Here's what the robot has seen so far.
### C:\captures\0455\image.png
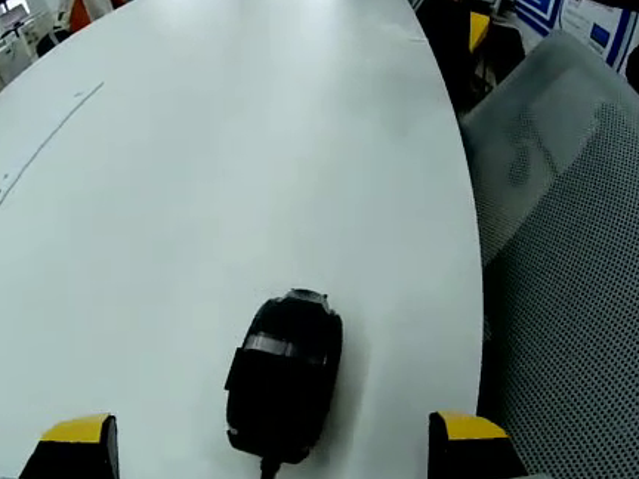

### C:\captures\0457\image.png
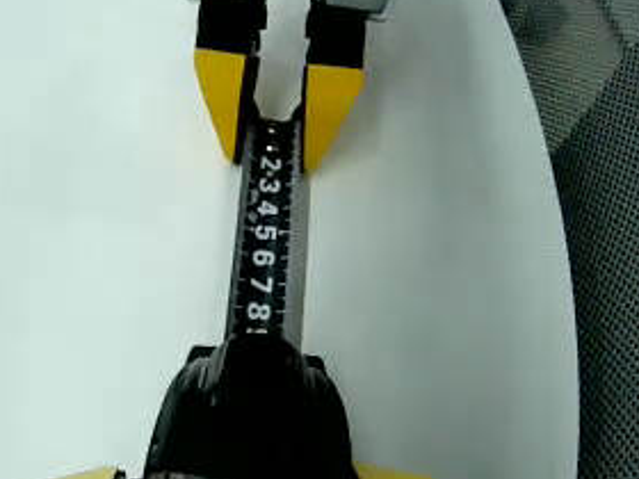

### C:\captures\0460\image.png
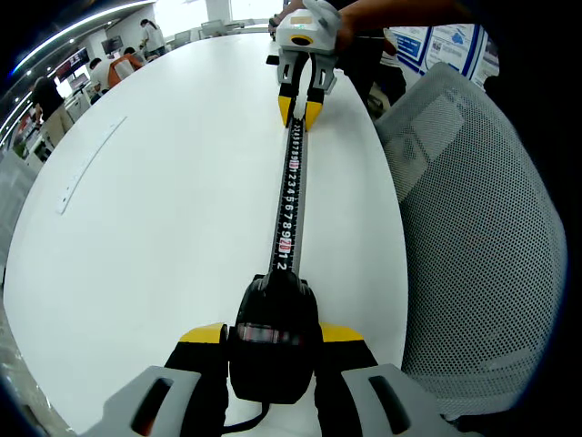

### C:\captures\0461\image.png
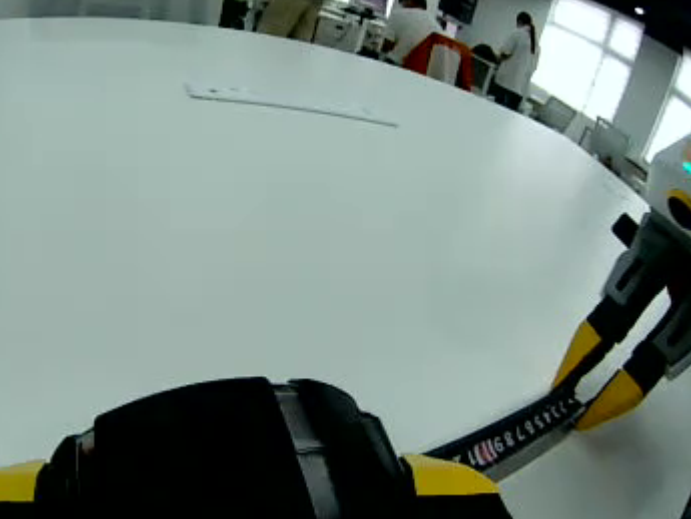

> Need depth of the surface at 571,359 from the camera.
I'd say 24.5 cm.
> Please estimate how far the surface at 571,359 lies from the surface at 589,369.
Around 1.7 cm.
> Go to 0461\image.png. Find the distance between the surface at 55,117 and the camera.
The camera is 30.3 cm from the surface at 55,117.
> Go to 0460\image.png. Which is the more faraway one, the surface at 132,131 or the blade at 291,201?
The surface at 132,131 is more distant.
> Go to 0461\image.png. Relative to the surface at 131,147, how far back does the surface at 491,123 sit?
About 67.1 cm further away.
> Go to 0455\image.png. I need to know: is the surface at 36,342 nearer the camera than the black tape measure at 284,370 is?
Nope
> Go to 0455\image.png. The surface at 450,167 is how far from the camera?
Its depth is about 31.0 cm.
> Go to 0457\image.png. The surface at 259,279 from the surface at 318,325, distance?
That's roughly 2.9 cm.
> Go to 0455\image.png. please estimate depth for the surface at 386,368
The surface at 386,368 sits about 19.8 cm away.
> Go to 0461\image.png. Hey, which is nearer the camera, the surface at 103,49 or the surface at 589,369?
Pretty sure it's the surface at 589,369.
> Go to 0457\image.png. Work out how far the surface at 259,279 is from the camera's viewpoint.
17.8 cm, roughly.
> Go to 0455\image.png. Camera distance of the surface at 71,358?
The surface at 71,358 sits about 17.8 cm away.
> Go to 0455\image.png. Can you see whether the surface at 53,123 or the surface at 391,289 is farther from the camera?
That's the surface at 53,123.
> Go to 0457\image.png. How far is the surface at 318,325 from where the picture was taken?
Looks like 18.3 cm.
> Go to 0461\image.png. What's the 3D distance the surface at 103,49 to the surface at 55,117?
Straight line: 31.3 cm.
